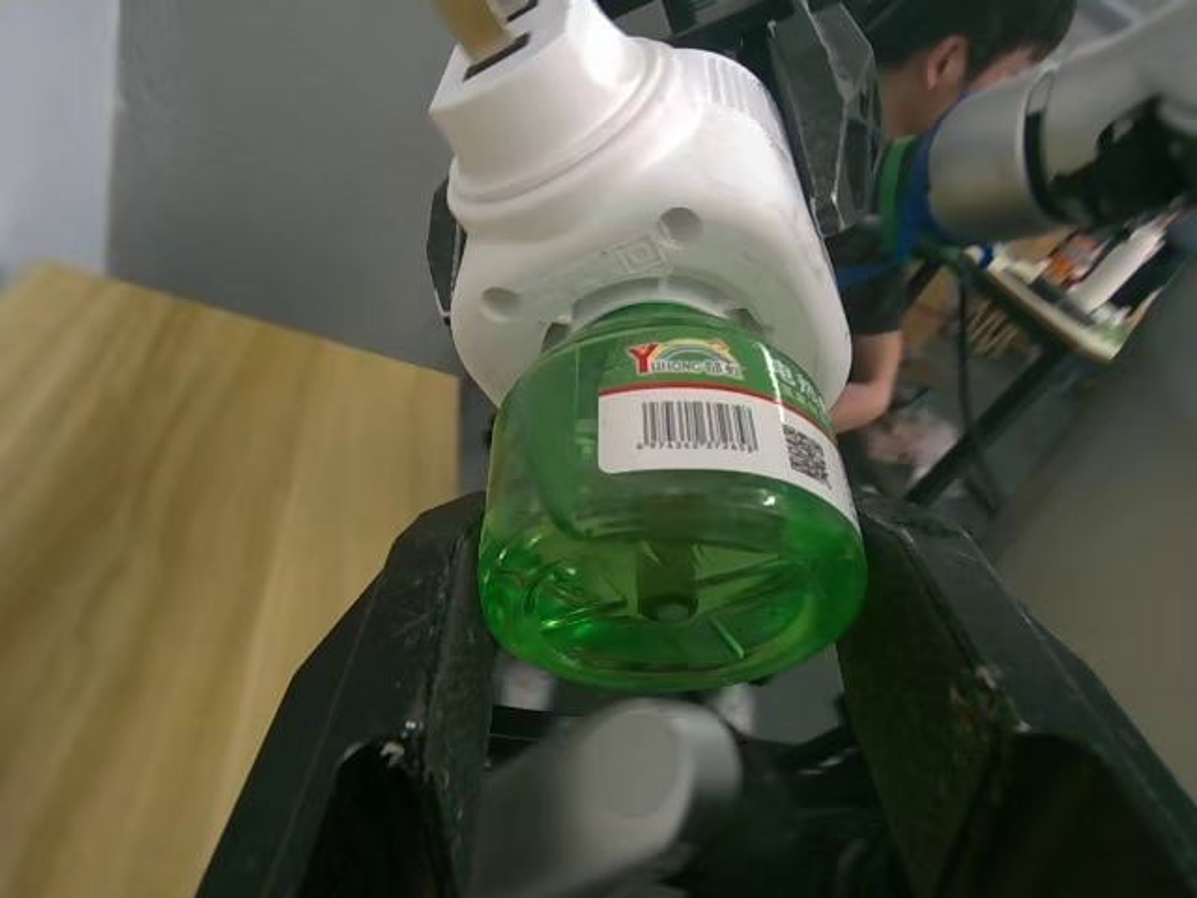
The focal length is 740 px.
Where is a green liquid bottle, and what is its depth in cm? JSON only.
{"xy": [670, 534], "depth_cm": 6.7}
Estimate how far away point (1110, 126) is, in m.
0.26
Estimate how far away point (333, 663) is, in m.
0.06
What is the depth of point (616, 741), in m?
0.40
